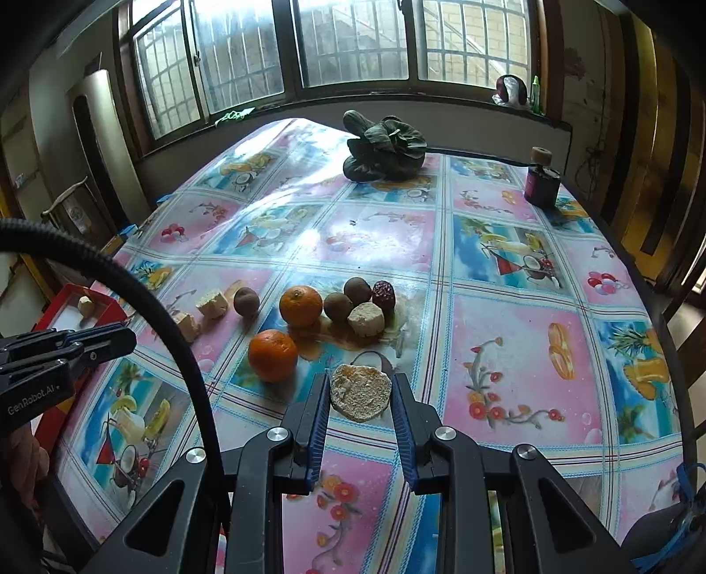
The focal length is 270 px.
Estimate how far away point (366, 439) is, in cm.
15.0
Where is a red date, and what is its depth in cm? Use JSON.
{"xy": [383, 294], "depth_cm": 20.9}
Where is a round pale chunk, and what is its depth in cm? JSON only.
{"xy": [359, 393], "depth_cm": 11.4}
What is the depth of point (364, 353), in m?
0.19
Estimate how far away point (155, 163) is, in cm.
130.3
